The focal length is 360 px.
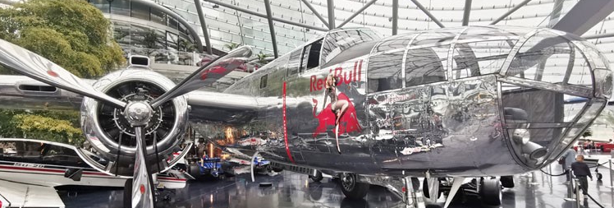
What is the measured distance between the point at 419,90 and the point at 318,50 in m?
2.19

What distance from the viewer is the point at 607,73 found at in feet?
11.5

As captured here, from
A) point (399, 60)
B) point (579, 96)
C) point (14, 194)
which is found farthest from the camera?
point (14, 194)

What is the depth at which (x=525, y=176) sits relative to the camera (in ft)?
47.1

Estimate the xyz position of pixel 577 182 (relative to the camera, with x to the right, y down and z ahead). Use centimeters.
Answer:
(494, 143, 665)

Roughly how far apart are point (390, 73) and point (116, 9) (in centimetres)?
3081

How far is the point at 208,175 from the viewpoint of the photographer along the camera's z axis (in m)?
13.3

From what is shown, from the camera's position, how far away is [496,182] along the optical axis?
8.06 m

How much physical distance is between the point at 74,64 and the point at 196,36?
2410 centimetres

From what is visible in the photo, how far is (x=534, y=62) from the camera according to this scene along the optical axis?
351 cm

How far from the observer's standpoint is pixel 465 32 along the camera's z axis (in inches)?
163

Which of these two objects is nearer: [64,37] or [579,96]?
[579,96]

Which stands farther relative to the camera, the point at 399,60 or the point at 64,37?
the point at 64,37

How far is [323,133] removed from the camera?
5.07m

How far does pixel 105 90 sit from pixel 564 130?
6005 millimetres

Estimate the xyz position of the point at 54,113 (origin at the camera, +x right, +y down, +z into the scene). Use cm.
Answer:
(-1007, 39, 1424)

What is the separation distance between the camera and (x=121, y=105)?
5.10m

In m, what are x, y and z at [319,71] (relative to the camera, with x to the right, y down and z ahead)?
(0.19, -0.48, 5.36)

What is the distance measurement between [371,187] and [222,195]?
14.4 feet

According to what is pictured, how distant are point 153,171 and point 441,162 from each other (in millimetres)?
4440

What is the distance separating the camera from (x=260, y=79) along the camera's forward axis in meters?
7.32

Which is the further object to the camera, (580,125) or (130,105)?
(130,105)

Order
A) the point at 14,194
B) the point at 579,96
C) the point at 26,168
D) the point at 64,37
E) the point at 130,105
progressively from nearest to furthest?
the point at 579,96
the point at 130,105
the point at 14,194
the point at 26,168
the point at 64,37
